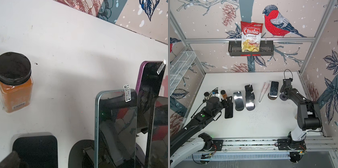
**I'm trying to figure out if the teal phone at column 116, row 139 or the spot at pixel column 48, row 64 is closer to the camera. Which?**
The teal phone at column 116, row 139.

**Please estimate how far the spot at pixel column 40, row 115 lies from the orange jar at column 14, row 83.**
Around 10.7cm.

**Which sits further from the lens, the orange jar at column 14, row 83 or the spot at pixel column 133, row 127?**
The spot at pixel column 133, row 127.

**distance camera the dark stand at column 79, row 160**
Around 25.2cm.

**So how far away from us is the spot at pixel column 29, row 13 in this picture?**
Around 37.5cm.

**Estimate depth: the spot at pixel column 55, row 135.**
Around 25.6cm.

